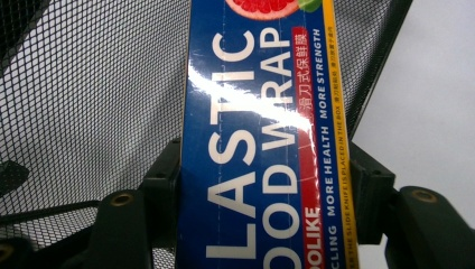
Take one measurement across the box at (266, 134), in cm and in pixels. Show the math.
Physical size ≈ 5.4 cm
Edge pixels: (183, 134), (345, 134)
Size in the image = 345 - 183 = 162 px
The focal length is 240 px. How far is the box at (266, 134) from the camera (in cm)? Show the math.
Depth = focal length × physical size / size in the image = 240 × 5.4 / 162 = 8.0 cm
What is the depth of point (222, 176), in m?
0.079
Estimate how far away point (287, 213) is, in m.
0.075
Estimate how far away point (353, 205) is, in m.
0.076
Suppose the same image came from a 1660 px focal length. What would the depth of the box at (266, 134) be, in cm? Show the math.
Depth = focal length × physical size / size in the image = 1660 × 5.4 / 162 = 55.3 cm
